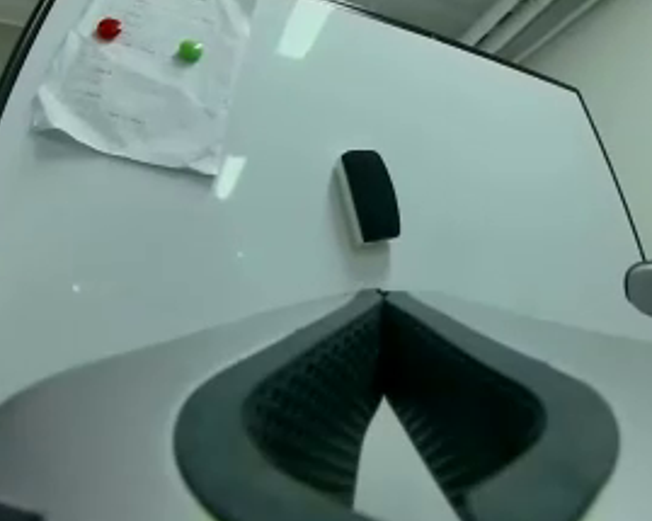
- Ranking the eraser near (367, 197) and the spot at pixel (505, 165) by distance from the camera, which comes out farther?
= spot at pixel (505, 165)
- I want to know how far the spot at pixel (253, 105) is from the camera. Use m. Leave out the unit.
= 0.419
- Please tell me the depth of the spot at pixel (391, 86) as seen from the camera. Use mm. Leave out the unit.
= 517
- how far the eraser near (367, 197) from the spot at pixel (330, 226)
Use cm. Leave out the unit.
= 5.4
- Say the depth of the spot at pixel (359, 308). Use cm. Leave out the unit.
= 10.8
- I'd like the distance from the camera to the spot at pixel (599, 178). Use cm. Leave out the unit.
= 73.5
